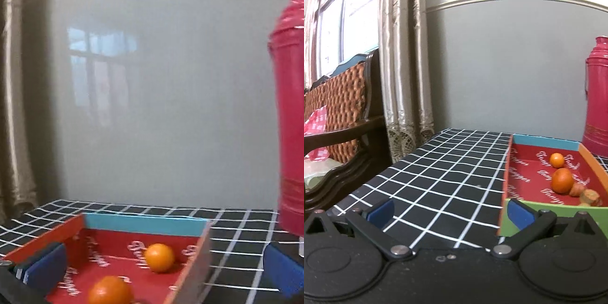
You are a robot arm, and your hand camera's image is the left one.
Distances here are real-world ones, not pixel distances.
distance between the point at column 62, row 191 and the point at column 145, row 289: 50.5 cm
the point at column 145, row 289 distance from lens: 29.1 cm
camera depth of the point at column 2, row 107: 67.5 cm
